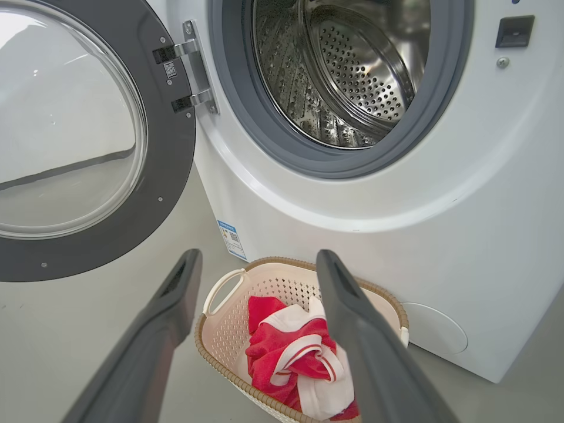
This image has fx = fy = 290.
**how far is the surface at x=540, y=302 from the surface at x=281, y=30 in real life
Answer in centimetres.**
59.6 centimetres or so.

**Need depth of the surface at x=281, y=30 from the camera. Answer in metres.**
Somewhere near 0.581 metres.

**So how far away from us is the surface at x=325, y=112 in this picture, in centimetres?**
About 62.9 centimetres.

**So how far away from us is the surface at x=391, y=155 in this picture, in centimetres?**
Roughly 34.5 centimetres from the viewpoint.

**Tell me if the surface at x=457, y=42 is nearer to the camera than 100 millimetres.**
no

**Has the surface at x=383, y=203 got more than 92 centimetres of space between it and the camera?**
no

